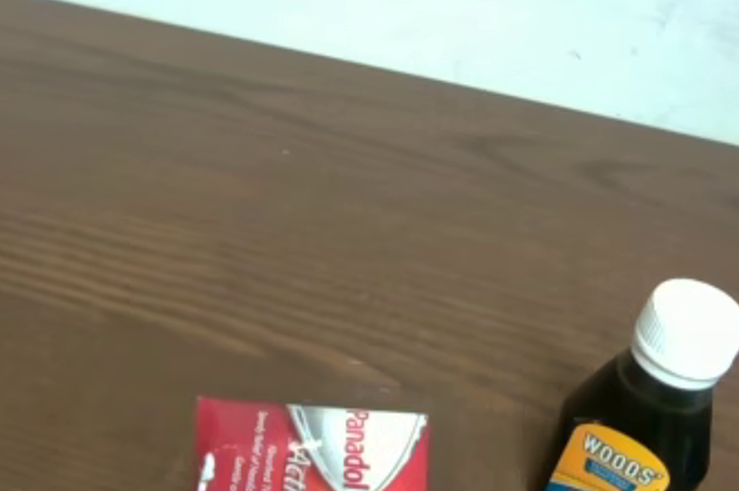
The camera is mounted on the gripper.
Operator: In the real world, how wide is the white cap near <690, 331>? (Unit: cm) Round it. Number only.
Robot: 3
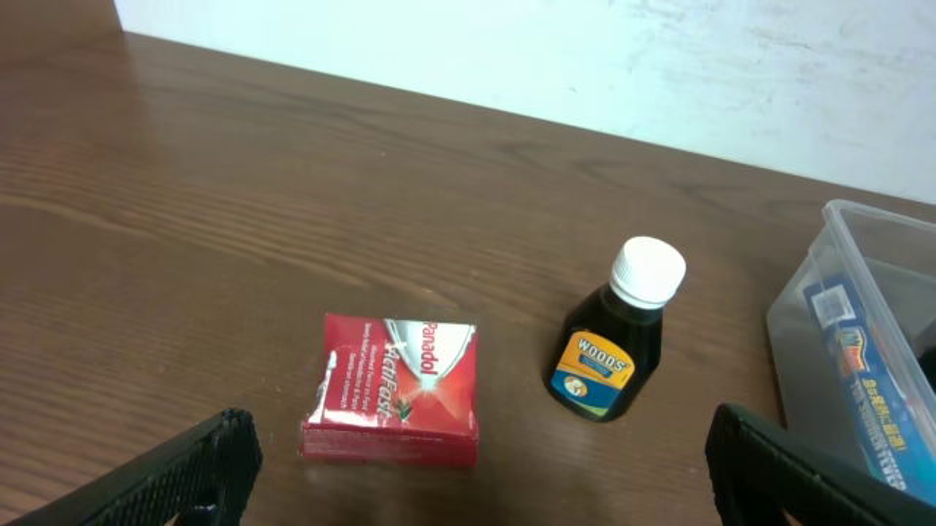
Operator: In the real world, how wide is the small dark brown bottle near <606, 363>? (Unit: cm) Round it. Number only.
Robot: 5
